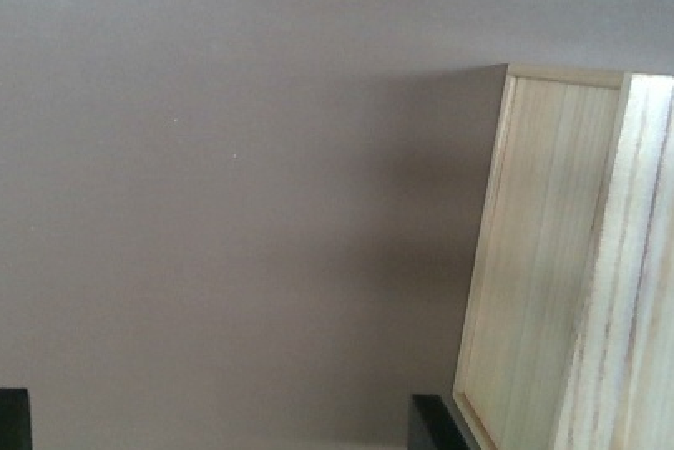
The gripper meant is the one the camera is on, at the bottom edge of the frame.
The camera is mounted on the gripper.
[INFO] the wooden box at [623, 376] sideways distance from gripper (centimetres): right 26.2
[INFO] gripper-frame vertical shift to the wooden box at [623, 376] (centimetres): down 9.3
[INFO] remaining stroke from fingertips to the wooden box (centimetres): 27.3
